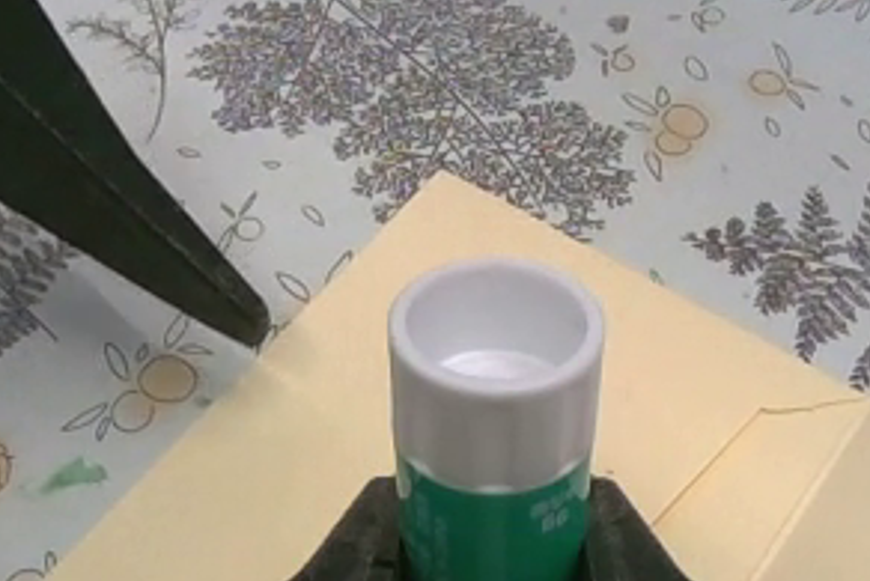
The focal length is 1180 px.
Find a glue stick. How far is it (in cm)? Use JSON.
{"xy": [496, 341], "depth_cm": 10.9}
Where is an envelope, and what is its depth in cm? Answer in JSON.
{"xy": [794, 493], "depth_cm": 22.5}
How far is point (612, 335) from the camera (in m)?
0.246
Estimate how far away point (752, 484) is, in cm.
22.6
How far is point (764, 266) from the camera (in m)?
0.254
